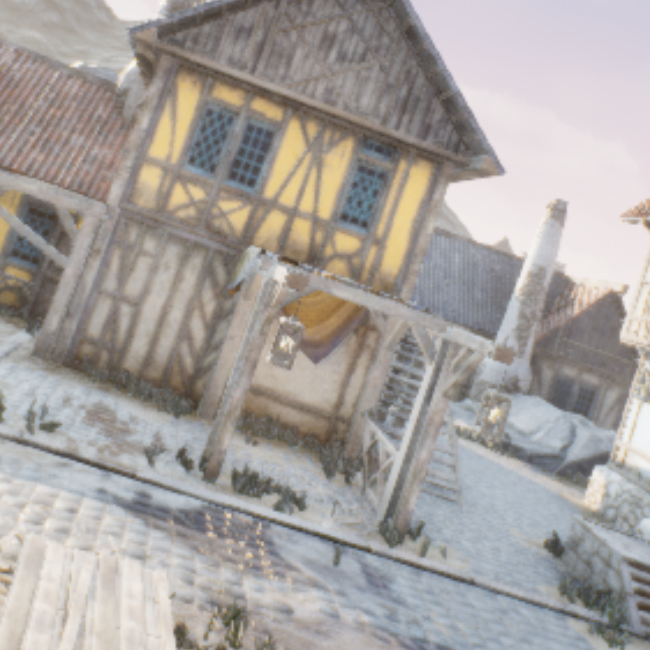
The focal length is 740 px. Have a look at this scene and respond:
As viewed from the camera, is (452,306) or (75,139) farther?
(452,306)

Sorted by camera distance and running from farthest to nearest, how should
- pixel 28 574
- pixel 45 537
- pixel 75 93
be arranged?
1. pixel 75 93
2. pixel 45 537
3. pixel 28 574

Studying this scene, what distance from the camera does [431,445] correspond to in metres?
10.7

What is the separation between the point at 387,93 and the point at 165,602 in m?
9.95

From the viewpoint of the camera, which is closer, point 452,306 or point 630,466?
point 630,466

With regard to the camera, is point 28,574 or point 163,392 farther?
point 163,392

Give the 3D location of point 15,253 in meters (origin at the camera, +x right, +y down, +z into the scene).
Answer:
(-6.75, -1.61, 15.70)

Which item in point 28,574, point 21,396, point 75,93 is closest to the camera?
point 28,574

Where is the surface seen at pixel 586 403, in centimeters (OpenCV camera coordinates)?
(892, 243, 2694)

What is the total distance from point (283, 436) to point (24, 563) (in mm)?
8073

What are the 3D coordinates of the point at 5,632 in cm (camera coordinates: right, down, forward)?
(-205, 190, 506)

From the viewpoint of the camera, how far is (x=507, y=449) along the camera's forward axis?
73.3 ft

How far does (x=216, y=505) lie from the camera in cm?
954

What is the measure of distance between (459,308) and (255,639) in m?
20.4

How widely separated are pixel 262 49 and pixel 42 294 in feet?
23.3

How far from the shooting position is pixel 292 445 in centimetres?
1377

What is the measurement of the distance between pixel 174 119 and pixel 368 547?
7824 mm

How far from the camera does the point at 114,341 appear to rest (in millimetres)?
13356

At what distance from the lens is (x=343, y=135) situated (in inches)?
534

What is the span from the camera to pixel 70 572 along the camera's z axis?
245 inches

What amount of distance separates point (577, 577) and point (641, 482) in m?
5.80

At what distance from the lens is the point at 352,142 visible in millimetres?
13641

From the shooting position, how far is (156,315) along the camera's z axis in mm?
13460
